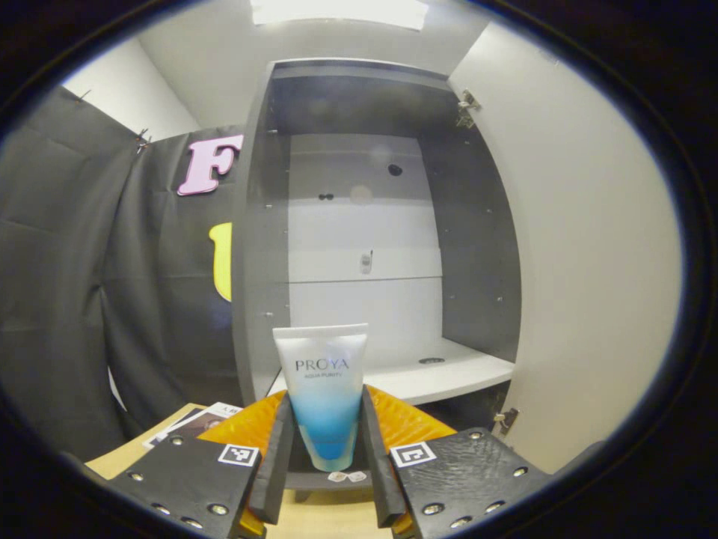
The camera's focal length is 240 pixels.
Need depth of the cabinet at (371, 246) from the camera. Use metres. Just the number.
0.208
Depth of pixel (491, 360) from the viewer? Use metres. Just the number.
0.131
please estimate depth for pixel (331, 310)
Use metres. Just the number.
0.194
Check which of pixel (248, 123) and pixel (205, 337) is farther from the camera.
pixel (205, 337)
